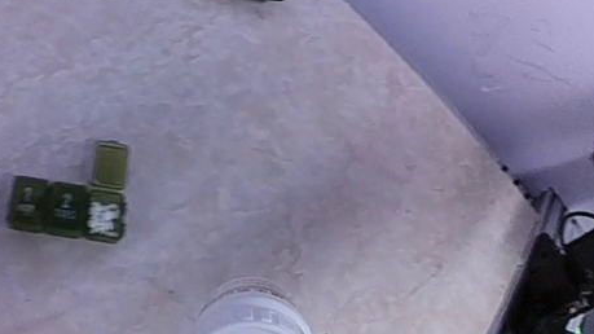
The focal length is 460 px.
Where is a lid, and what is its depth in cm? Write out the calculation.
Pixel: (109, 175)
Edge pixels: (94, 164), (127, 167)
Span in the image = √((127 - 94)² + (167 - 164)²) = 33 px
Actual span ≈ 2.6 cm
Distance = focal length · actual span / span in the image = 460 · 2.6 / 33 = 36.2 cm
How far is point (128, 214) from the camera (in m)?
0.359
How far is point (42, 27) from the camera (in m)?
0.429
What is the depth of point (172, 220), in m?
0.370
